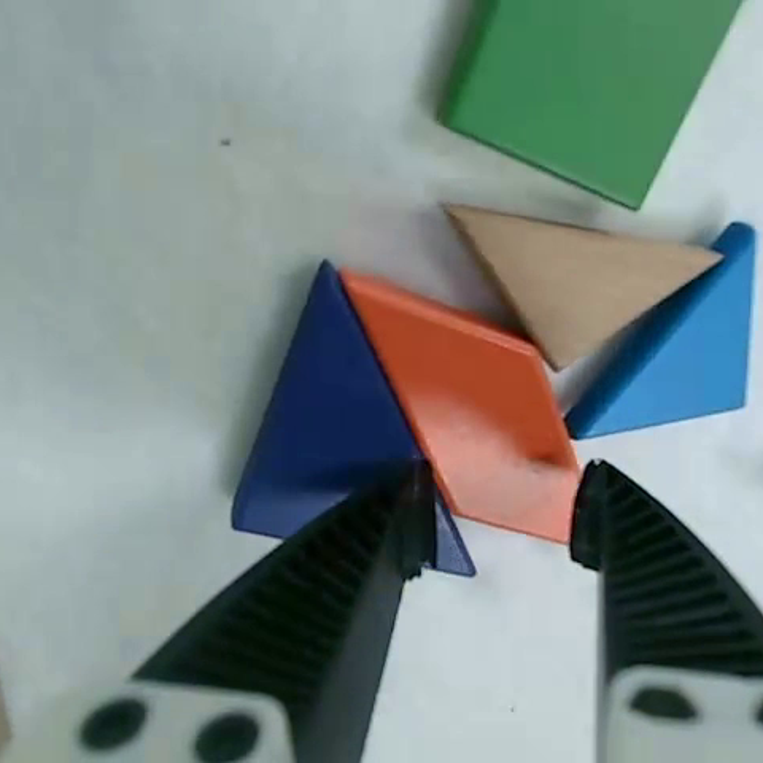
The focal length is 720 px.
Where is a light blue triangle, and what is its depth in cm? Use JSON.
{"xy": [681, 358], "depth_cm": 13.1}
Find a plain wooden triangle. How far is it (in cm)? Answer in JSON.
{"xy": [585, 278], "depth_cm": 11.9}
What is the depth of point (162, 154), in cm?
11.1
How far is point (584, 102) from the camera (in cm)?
11.1
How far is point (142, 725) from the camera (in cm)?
7.3
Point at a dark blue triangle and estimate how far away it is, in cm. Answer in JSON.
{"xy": [331, 431], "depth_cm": 12.2}
